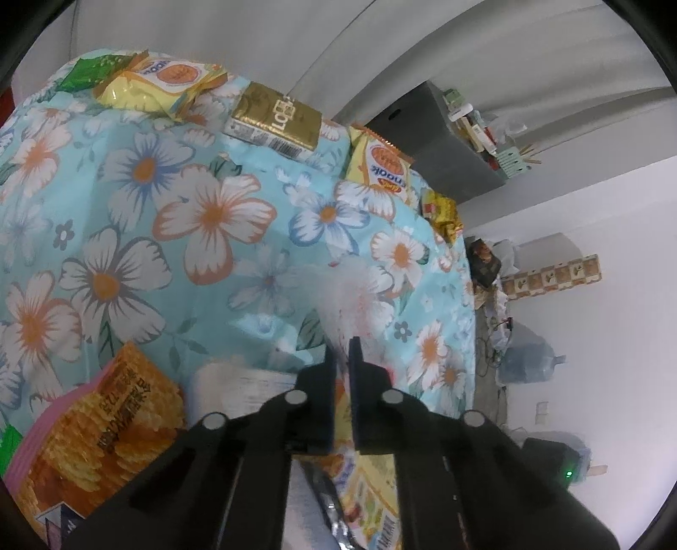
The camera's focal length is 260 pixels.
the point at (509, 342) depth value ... 55 inches
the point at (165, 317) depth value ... 4 inches
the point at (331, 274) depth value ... 6 inches
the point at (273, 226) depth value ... 6 inches
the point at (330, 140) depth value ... 8 inches
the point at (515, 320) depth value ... 57 inches
